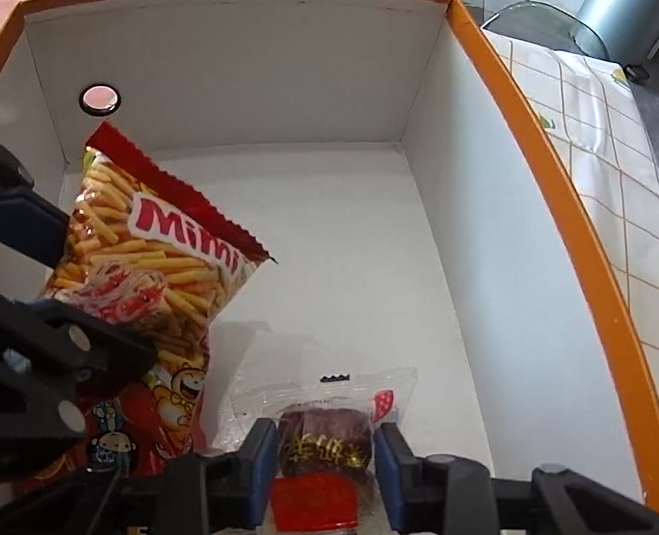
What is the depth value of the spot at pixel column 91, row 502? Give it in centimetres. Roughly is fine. 7 cm
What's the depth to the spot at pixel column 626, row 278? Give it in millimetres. 301 mm
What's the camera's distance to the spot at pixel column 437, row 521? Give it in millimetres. 87 mm
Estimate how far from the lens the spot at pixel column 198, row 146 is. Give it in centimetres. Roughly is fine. 29 cm
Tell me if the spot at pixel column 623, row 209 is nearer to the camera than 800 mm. yes
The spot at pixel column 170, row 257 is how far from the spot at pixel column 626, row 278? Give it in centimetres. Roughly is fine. 29 cm
